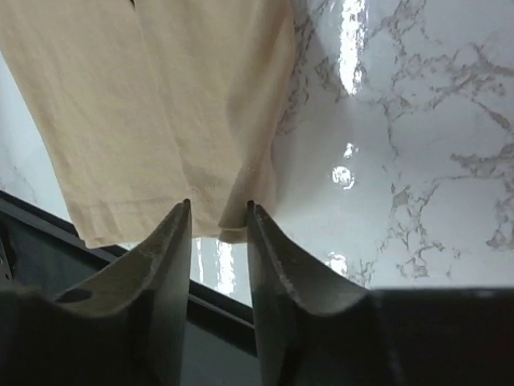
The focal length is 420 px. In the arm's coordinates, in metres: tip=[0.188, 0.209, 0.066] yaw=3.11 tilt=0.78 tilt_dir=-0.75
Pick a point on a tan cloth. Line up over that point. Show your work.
Tan cloth: at (137, 7)
Where the gripper would land: (293, 161)
Error right in the image ≈ -0.086 m
Error up in the image ≈ 0.064 m
Image right, in the arm's axes = (cos(yaw), sin(yaw)) = (cos(3.11), sin(3.11)) = (-1.000, 0.032)
Image up, in the arm's axes = (-sin(yaw), cos(yaw)) = (-0.032, -1.000)
Move = error right · image right + error up · image up = -0.086 · (-1.000, 0.032) + 0.064 · (-0.032, -1.000) = (0.084, -0.067) m
Target = tip + move = (0.188, 0.209) + (0.084, -0.067) = (0.272, 0.142) m
Length of the move = √(0.084² + (-0.067)²) = 0.107 m
Lined up before the move (within 0.02 m)? 0.107 ≥ 0.02, so no
